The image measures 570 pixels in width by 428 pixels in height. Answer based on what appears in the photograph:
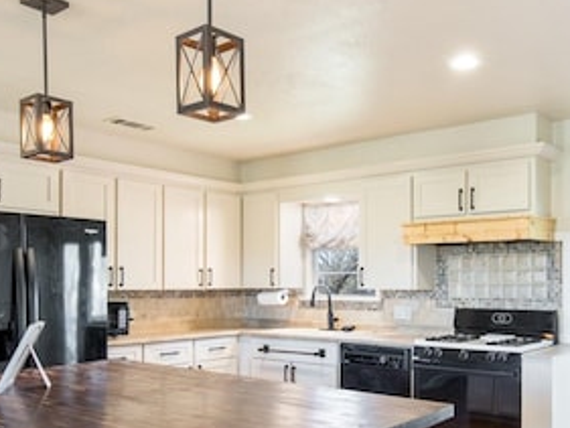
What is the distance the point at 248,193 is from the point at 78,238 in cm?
198

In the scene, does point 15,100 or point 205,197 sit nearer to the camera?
point 15,100

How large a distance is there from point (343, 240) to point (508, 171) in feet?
5.44

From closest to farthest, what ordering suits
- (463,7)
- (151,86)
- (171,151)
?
1. (463,7)
2. (151,86)
3. (171,151)

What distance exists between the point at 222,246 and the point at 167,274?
0.65 meters

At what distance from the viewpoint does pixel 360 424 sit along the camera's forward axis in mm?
1732

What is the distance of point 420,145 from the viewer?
4.91 metres

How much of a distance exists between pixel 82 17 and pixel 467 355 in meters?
2.82

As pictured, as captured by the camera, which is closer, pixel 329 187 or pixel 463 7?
pixel 463 7

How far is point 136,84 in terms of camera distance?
13.0 ft

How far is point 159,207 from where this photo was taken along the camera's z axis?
17.7 ft

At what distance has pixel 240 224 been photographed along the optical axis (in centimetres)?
606

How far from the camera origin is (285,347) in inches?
197

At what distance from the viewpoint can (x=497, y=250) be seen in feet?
15.0

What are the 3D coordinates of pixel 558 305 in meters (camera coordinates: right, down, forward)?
(1.89, 0.63, 4.25)

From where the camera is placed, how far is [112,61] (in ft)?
11.7

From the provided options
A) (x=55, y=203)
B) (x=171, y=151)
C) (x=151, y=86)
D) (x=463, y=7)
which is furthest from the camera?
(x=171, y=151)

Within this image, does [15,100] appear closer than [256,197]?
Yes

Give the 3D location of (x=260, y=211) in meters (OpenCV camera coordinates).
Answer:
(-0.20, 0.00, 5.90)

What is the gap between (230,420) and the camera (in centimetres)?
185

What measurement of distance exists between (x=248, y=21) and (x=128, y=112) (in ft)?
6.10

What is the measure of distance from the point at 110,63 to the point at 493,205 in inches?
98.8

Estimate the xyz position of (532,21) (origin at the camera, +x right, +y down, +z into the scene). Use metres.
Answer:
(1.09, -0.84, 2.83)
